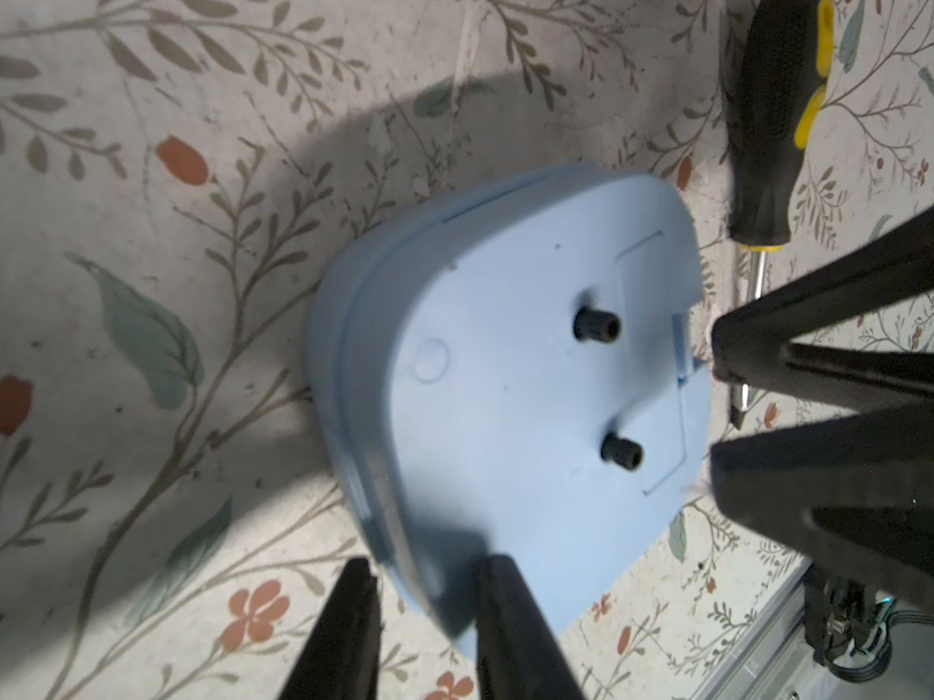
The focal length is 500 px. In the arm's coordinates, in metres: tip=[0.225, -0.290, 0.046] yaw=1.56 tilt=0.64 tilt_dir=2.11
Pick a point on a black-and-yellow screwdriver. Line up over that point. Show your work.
Black-and-yellow screwdriver: pixel (787, 58)
Going straight down, the gripper lands at: (420, 582)
Offset right in the image ~ 0.142 m
Offset up in the image ~ 0.111 m
Image right, in the arm's axes = (cos(yaw), sin(yaw)) = (cos(1.56), sin(1.56)) = (0.011, 1.000)
Image up, in the arm's axes = (-sin(yaw), cos(yaw)) = (-1.000, 0.011)
Move = offset right * image right + offset up * image up = 0.142 * (0.011, 1.000) + 0.111 * (-1.000, 0.011) = (-0.109, 0.143) m
Goal = tip + move = (0.225, -0.290) + (-0.109, 0.143) = (0.116, -0.147) m
Distance to move = sqrt((-0.109)**2 + 0.143**2) = 0.180 m
Already lined up (within 0.02 m)? 0.180 >= 0.02, so no
